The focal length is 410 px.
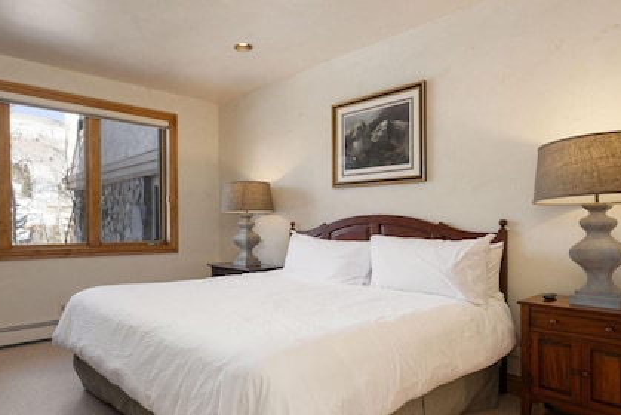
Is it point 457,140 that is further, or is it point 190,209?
point 190,209

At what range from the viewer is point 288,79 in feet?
14.2

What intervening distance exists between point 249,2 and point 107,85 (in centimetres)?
209

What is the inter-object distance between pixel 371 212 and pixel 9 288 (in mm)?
3291

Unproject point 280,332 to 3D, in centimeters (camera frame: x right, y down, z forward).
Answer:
(-12, 50, 161)

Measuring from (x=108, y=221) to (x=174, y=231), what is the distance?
2.40 ft

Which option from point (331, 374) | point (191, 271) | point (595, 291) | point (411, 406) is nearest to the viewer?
point (331, 374)

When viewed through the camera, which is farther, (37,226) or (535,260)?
(37,226)

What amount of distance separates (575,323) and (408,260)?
92cm

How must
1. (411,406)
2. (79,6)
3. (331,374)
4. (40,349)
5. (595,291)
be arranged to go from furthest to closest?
(40,349) > (79,6) > (595,291) > (411,406) > (331,374)

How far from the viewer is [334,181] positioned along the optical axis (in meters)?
3.88

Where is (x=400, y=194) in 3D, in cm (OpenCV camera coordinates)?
(70, -9, 344)

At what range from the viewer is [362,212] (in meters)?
3.67

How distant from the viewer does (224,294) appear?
2.46 metres

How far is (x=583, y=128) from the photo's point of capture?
2.67 metres

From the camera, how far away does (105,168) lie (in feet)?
13.7

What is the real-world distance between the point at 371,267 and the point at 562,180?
1301 millimetres

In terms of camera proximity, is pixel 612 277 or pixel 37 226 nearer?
pixel 612 277

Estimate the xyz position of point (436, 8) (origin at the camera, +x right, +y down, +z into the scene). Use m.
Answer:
(0.85, -1.37, 3.11)

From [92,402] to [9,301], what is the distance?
1706mm

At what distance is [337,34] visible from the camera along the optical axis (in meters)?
3.41

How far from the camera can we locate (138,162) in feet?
14.7

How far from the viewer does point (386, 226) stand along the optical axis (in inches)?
135
